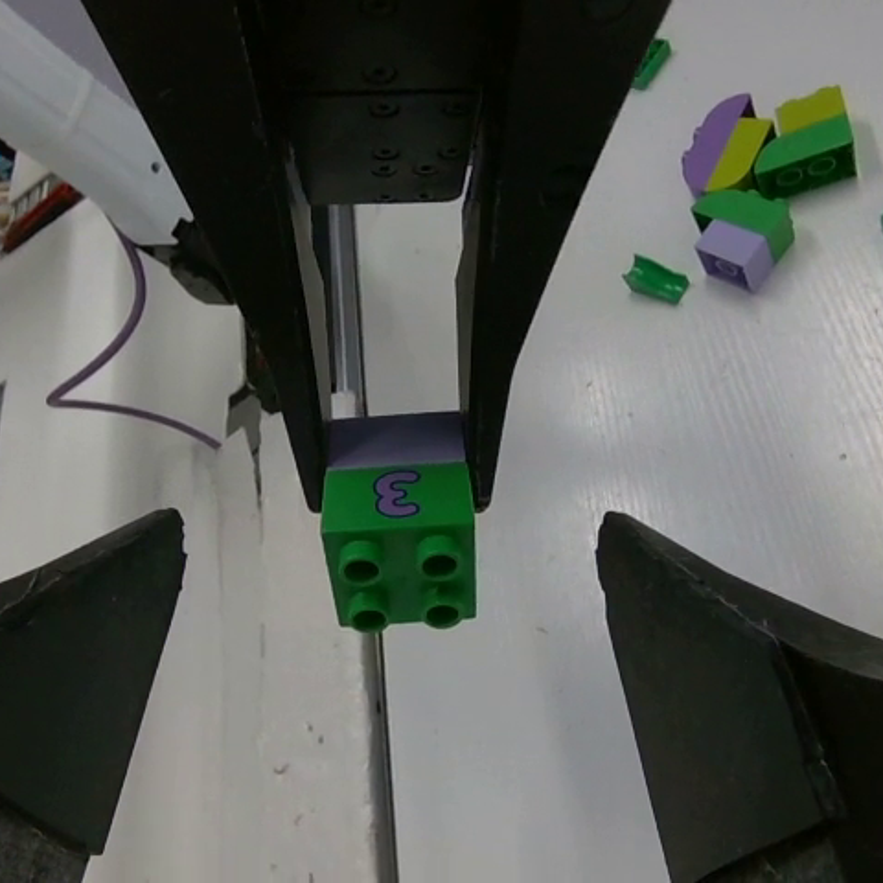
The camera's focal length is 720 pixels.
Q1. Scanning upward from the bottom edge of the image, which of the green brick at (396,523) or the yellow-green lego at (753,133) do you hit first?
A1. the green brick

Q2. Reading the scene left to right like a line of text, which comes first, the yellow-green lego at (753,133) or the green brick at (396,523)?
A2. the green brick

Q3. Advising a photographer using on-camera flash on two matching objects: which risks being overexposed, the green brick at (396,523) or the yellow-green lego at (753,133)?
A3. the green brick

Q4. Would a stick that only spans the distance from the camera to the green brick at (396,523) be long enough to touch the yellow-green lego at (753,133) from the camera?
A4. no

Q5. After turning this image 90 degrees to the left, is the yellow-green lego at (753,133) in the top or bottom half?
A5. top

